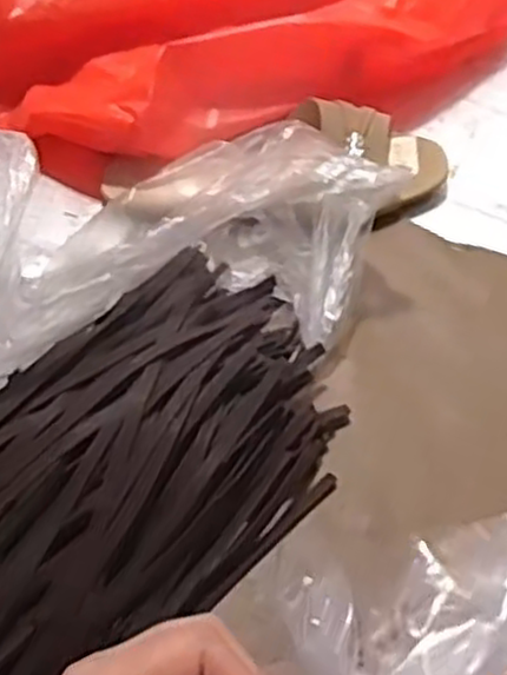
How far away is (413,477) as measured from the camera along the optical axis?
0.493 metres

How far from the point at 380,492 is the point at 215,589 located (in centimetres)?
10.6

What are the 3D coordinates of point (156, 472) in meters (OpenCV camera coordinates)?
(-0.050, 0.068, 0.442)

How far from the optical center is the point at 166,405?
1.499ft

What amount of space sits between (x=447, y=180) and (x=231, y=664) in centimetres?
41.5

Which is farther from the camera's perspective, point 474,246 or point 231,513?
point 474,246

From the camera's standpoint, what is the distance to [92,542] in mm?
423

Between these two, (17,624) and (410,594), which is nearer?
(410,594)

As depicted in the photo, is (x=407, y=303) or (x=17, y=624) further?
(x=407, y=303)

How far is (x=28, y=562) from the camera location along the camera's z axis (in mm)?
414

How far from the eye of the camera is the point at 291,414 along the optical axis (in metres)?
0.496

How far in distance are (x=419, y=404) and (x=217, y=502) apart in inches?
5.56

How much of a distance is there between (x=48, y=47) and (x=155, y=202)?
204 mm

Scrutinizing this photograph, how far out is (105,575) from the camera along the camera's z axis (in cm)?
42.3

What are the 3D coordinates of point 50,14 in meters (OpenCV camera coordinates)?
(-0.151, -0.241, 0.614)

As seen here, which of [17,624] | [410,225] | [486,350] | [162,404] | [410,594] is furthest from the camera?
[410,225]

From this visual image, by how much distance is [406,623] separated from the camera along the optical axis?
32.3 centimetres

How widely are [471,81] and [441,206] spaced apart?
0.143m

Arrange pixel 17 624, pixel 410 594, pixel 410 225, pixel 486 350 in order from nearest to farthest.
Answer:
1. pixel 410 594
2. pixel 17 624
3. pixel 486 350
4. pixel 410 225

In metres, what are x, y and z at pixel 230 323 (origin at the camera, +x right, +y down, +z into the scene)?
(-0.014, -0.008, 0.502)

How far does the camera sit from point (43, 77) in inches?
25.39

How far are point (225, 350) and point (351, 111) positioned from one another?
22.1 centimetres

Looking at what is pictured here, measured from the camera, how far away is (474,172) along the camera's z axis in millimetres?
630
